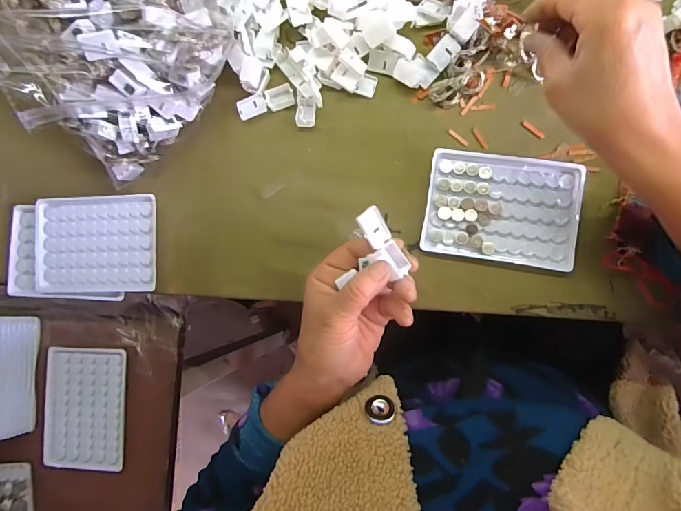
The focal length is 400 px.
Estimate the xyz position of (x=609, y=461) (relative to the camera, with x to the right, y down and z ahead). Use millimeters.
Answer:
(176, 134, 261)

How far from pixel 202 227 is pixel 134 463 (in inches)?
10.55

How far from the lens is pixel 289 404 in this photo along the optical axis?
32.7 cm

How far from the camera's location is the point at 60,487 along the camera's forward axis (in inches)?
17.60

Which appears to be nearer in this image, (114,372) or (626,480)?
(626,480)

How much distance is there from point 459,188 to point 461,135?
5.1 centimetres

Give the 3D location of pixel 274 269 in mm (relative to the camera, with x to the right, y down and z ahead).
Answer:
(-64, 14, 386)

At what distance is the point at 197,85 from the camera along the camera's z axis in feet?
1.158

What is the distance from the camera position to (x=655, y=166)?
0.249m

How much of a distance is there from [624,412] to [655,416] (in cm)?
3.2

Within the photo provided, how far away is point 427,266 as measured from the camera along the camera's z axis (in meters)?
0.361

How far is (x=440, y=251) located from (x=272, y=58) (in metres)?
0.244

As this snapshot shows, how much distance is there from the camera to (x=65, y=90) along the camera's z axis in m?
0.338

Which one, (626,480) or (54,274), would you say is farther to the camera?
(54,274)

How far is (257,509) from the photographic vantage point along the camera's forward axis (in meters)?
0.254

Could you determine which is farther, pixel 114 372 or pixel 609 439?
pixel 114 372

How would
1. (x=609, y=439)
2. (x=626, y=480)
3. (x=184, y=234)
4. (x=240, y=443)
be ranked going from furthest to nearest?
(x=184, y=234) → (x=240, y=443) → (x=609, y=439) → (x=626, y=480)

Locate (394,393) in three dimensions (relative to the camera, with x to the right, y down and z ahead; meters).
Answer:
(0.044, 0.110, 0.319)

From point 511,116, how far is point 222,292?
0.316 meters

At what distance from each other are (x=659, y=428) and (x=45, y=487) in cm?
66.6

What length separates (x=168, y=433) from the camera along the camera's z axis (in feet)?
1.418

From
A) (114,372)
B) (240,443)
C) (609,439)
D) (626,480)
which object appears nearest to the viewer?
(626,480)

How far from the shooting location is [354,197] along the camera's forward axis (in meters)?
0.377
